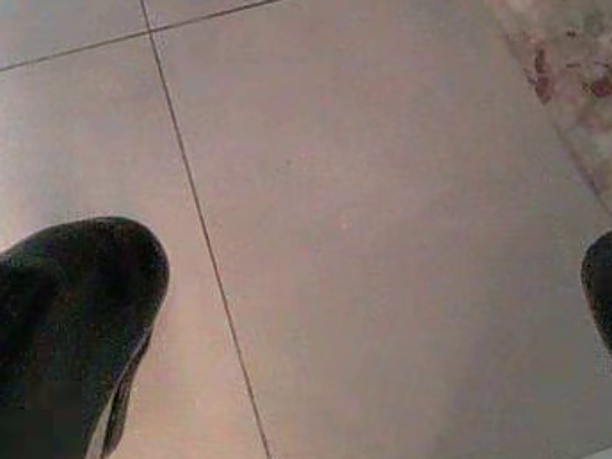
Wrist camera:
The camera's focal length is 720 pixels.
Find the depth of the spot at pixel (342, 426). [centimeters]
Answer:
The depth is 67.9 centimetres.
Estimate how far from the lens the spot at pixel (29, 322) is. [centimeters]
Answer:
About 7.0 centimetres from the camera.
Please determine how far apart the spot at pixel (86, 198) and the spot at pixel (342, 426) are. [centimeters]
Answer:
Around 31.5 centimetres, point to point.
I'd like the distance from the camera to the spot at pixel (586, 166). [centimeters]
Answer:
Approximately 69.8 centimetres.
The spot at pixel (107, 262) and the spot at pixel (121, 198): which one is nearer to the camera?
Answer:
The spot at pixel (107, 262) is in front.
